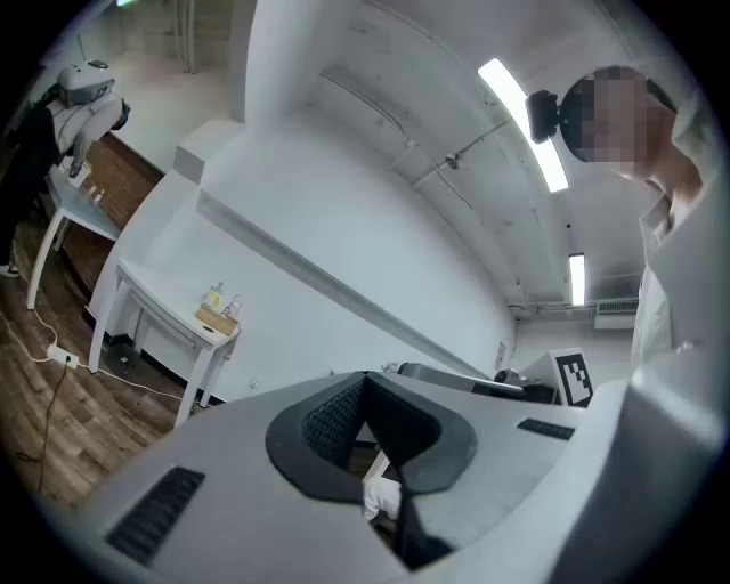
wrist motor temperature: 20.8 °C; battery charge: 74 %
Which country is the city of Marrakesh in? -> Marrakesh is in Morocco.
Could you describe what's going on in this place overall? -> This is a fisheye view of a white-walled room with a wood-look floor, white tables and long ceiling lights. A person with a blurred face and something strapped to their head is close to the camera on the right, and another person is bending over a table on the left. Dark gripper jaws fill the lower middle of the view.
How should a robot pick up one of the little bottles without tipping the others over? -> It should come in slowly, grip the bottle gently around its middle and lift it straight up.
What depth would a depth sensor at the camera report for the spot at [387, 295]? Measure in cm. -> ~159 centimetres
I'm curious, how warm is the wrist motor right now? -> The wrist motor is at 20.8 °C.
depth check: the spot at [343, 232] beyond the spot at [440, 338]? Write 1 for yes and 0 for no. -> 0
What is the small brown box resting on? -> The small brown box is on a white table against the wall.
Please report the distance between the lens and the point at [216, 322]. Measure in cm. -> ~75 centimetres
